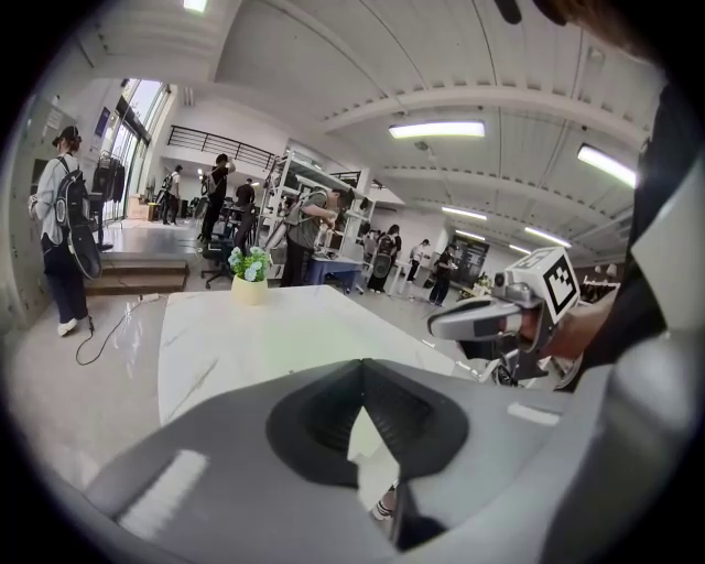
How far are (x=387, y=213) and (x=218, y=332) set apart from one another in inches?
222.51

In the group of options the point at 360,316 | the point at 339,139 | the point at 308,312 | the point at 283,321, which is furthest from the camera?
the point at 339,139

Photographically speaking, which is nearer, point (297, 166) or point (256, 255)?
point (256, 255)

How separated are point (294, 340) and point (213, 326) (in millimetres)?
222

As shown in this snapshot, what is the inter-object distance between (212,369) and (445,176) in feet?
13.079

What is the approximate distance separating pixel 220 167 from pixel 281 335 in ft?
11.273

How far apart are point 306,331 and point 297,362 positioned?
0.439 ft

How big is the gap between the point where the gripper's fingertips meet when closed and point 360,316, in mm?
562

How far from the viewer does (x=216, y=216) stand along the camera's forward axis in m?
2.351

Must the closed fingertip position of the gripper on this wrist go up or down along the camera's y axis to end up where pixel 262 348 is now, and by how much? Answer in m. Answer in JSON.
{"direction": "down", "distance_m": 0.112}

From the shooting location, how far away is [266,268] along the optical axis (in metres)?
0.515

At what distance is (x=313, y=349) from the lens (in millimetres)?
402

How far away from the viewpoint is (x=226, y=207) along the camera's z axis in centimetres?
243.3

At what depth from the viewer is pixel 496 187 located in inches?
90.76

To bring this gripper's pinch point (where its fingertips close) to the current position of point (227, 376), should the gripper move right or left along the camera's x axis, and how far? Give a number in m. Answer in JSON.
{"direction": "left", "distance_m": 0.254}

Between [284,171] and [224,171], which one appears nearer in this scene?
[284,171]

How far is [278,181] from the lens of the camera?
2.054 meters

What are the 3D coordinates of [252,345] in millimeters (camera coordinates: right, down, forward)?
(-248, 159, 346)

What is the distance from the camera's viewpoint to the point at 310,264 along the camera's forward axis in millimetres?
2019

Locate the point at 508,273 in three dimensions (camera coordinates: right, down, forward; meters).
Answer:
(0.213, -0.008, 0.183)

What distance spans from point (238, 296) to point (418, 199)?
17.890 ft

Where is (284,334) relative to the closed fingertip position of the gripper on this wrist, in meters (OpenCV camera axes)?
(-0.204, 0.098, 0.315)

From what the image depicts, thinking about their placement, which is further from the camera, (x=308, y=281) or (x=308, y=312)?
(x=308, y=281)

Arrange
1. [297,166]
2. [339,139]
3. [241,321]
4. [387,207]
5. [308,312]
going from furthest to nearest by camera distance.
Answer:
[387,207], [339,139], [297,166], [308,312], [241,321]

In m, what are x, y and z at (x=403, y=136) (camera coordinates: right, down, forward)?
(0.623, -1.877, 1.720)

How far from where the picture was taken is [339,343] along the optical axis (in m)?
0.461

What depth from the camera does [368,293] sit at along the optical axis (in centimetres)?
334.4
